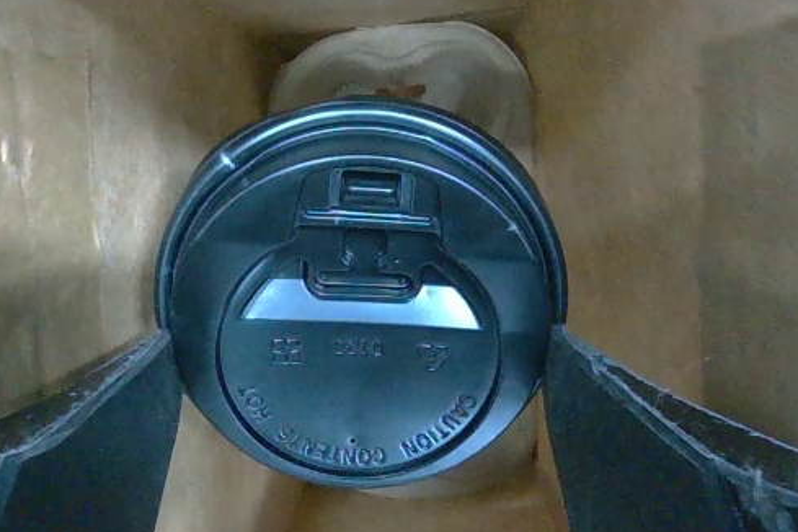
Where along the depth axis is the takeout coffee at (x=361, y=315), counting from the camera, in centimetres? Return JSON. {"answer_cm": 12.7}
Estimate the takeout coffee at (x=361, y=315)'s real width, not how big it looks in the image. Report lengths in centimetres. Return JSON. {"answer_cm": 7.6}
